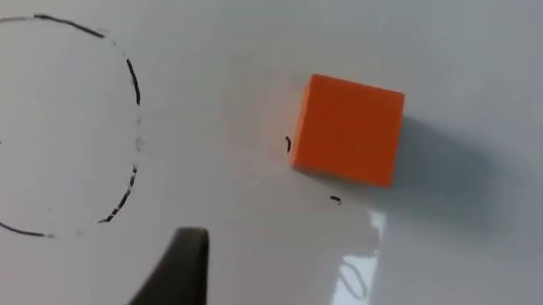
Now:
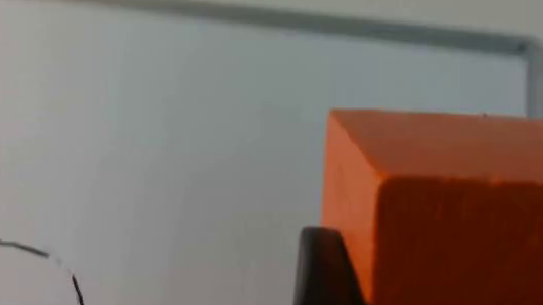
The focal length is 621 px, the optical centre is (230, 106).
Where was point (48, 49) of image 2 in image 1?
out of view
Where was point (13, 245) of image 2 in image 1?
[67, 23]
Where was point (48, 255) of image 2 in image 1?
[103, 36]
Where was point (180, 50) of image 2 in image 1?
out of view
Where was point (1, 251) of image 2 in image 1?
[55, 27]
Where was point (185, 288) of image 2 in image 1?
[240, 82]
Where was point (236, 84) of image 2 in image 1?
out of view
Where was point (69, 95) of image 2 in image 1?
out of view
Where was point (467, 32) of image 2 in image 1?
out of view
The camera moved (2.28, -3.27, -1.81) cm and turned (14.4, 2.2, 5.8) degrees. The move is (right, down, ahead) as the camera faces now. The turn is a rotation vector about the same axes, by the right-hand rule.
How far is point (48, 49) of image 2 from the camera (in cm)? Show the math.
Match in image 1: out of view, so can't triangulate
Estimated depth ~ 44.8 cm
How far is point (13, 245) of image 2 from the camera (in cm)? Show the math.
Match in image 1: (67, 23)
Lens distortion: small
Without the rotation = (67, 23) rotated by (-14.4, -2.2, -5.8) degrees = (41, 198)
Disparity in y = 198 - 245 = -47 px
Pixels from centre = 198 - 106 = 92 px
Depth = (focal length * move down - pixels from centre * move ahead) / disparity = (621 * (-3.27) - 92 * (-1.81)) / (-47) = (-2030.67 - (-166.52)) / (-47) = -1864.15 / (-47) = 39.7 cm
